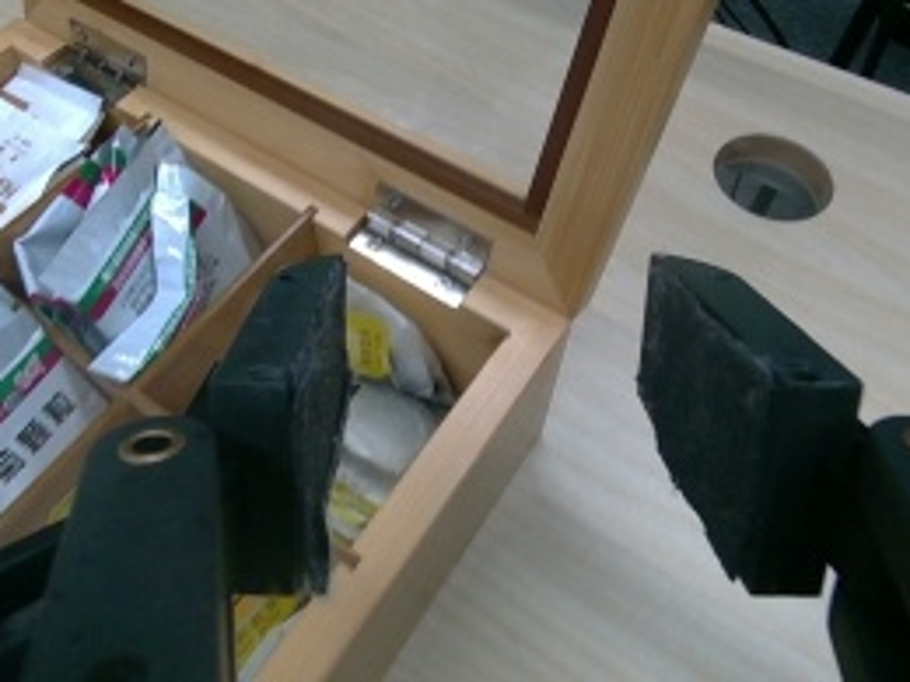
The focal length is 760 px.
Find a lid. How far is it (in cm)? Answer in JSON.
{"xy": [453, 75], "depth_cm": 21.6}
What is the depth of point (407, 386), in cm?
22.8
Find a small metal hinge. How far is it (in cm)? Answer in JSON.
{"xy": [411, 239], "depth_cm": 21.4}
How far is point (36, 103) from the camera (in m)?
0.259
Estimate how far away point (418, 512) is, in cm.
17.0
